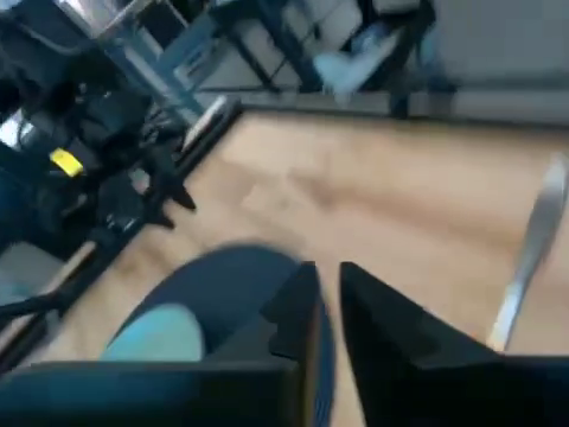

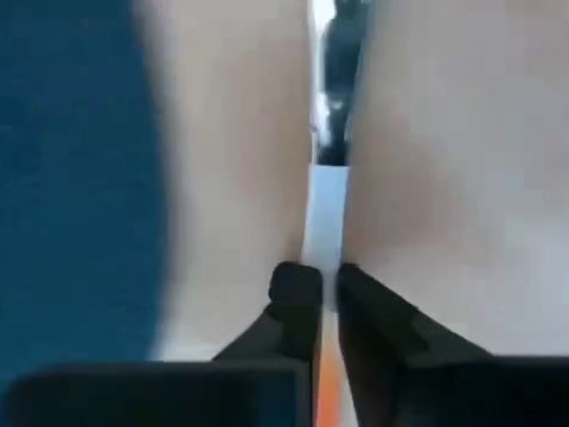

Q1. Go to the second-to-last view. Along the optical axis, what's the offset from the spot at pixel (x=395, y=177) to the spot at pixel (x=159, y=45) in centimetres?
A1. 252.6 cm.

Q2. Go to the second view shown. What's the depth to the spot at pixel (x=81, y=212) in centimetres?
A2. 9.8 cm, roughly.

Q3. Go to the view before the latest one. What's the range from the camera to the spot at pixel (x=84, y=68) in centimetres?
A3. Close to 36.8 cm.

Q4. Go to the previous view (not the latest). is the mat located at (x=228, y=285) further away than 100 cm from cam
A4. No

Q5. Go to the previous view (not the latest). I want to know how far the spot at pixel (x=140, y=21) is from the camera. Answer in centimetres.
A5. Estimated at 287.1 cm.

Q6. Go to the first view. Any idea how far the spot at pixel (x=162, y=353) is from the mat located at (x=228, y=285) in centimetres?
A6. Close to 10.6 cm.

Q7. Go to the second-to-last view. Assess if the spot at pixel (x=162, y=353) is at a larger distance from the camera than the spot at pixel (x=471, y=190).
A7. Yes

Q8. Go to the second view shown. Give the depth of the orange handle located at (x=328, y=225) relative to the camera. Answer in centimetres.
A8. 9.4 cm or so.

